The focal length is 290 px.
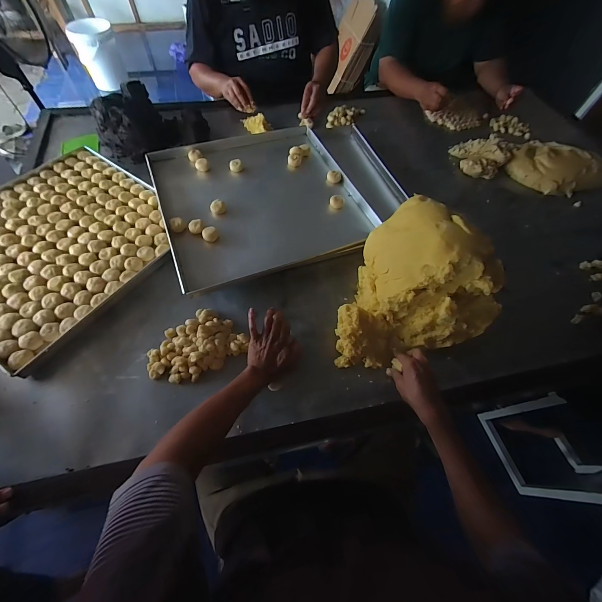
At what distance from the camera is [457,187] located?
944mm

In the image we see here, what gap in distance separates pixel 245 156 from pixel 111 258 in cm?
46.3

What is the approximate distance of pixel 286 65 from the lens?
1125 mm

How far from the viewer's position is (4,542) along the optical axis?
0.651 meters

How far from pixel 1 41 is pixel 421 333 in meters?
1.859

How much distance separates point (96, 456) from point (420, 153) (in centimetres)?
125.2

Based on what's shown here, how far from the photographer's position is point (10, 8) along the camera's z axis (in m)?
1.103

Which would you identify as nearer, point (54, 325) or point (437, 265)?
point (437, 265)

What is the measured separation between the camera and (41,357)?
570 mm

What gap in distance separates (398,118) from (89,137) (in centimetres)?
107.4

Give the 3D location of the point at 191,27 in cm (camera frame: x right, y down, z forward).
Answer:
(-38.2, -95.4, 101.1)

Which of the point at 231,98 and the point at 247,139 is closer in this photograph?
the point at 247,139

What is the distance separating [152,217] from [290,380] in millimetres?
553

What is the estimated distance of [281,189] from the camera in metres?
0.842

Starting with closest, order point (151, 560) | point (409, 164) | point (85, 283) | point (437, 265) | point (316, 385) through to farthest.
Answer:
point (151, 560), point (437, 265), point (316, 385), point (85, 283), point (409, 164)

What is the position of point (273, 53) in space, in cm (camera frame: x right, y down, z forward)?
(-10.3, -92.7, 108.6)

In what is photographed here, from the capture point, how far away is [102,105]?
84.1 cm

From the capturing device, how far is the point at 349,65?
220.5 centimetres

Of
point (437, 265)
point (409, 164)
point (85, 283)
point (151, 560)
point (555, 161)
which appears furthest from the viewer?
point (409, 164)

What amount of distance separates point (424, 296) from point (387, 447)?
0.349 metres

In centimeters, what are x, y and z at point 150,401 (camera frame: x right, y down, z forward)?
(-28.8, 19.3, 55.3)

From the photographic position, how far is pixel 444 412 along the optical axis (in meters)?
0.490

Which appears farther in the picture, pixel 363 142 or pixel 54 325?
pixel 363 142
